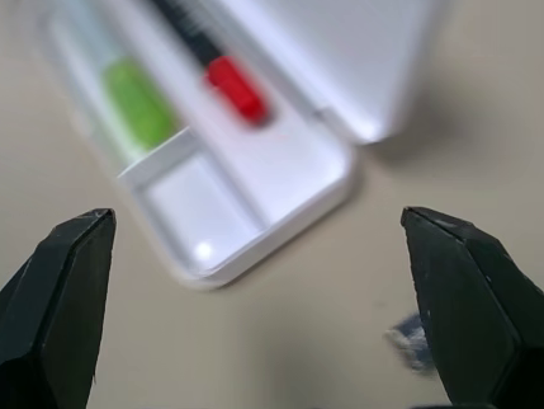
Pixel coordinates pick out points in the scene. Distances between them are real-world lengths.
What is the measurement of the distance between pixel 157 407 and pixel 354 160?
12.2 cm

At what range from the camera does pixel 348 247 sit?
198mm

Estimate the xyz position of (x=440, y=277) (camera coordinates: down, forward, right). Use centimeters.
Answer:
(1.5, 10.7, 3.4)

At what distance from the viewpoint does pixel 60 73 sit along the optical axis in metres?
0.25

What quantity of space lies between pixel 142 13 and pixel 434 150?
16.4cm

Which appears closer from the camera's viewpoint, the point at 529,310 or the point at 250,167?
the point at 529,310

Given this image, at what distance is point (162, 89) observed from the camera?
23.5 centimetres

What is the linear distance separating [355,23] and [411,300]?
3.96 inches

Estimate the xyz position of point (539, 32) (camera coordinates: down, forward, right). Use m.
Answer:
(-0.073, 0.222, 0.113)

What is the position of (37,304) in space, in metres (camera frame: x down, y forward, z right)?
(0.017, 0.079, -0.039)

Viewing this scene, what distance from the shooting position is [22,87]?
0.26 metres

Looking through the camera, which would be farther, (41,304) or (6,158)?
(6,158)

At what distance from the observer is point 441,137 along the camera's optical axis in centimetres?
21.3

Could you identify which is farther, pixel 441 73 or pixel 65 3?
pixel 65 3

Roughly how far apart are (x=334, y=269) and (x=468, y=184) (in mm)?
63

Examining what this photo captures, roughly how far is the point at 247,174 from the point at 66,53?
0.13 meters

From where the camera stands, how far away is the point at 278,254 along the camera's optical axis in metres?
0.20

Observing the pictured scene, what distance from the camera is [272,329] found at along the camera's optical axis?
0.19 m

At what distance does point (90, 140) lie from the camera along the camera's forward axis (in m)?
0.23

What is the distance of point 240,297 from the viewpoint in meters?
0.19

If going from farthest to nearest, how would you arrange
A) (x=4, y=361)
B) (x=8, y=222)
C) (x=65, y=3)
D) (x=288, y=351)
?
(x=65, y=3) → (x=8, y=222) → (x=288, y=351) → (x=4, y=361)

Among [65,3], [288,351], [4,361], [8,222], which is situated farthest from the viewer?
[65,3]

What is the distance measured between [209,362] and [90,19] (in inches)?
7.32
